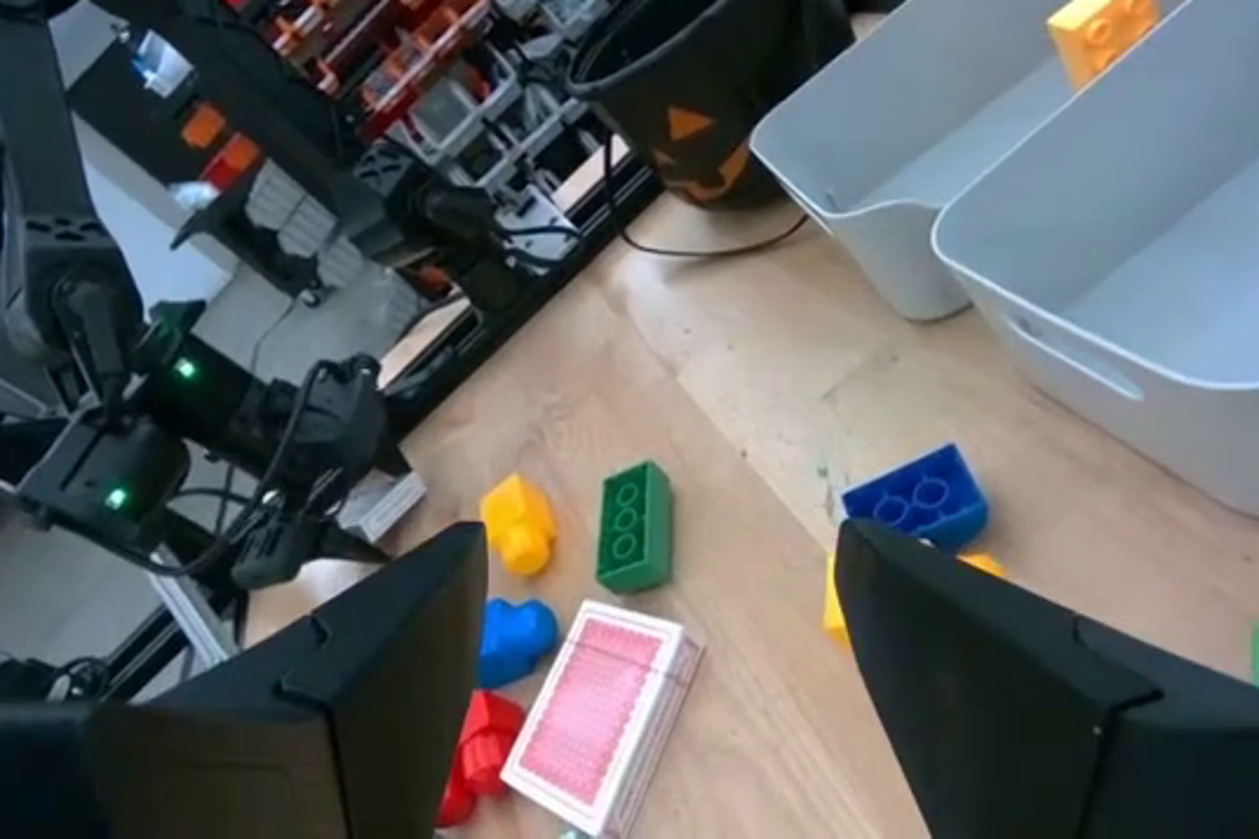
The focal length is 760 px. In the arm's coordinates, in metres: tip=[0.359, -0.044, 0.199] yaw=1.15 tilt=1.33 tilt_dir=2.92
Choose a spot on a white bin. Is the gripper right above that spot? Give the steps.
White bin: at (1133, 243)
Spot straight below the gripper: below the picture
Offset right in the picture: about 0.133 m
Offset up in the picture: about 0.213 m
Picture right, in the arm's axes = (cos(yaw), sin(yaw)) = (cos(1.15), sin(1.15)) = (0.408, 0.913)
Picture up, in the arm's axes = (-sin(yaw), cos(yaw)) = (-0.913, 0.408)
Move = offset right * picture right + offset up * picture up = 0.133 * (0.408, 0.913) + 0.213 * (-0.913, 0.408) = (-0.140, 0.208) m
Target = tip + move = (0.359, -0.044) + (-0.140, 0.208) = (0.219, 0.164) m
Distance to move = sqrt((-0.140)^2 + 0.208^2) = 0.251 m
Lined up (within 0.02 m)? 0.251 >= 0.02, so no
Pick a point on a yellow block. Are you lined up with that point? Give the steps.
Yellow block: at (517, 508)
Spot straight below the gripper: below the picture
Offset right in the picture: about -0.184 m
Offset up in the picture: about 0.240 m
Picture right, in the arm's axes = (cos(yaw), sin(yaw)) = (cos(1.15), sin(1.15)) = (0.408, 0.913)
Picture up, in the arm's axes = (-sin(yaw), cos(yaw)) = (-0.913, 0.408)
Move = offset right * picture right + offset up * picture up = -0.184 * (0.408, 0.913) + 0.240 * (-0.913, 0.408) = (-0.294, -0.070) m
Target = tip + move = (0.359, -0.044) + (-0.294, -0.070) = (0.065, -0.114) m
Distance to move = sqrt((-0.294)^2 + (-0.070)^2) = 0.302 m
Lined up (within 0.02 m)? 0.302 >= 0.02, so no
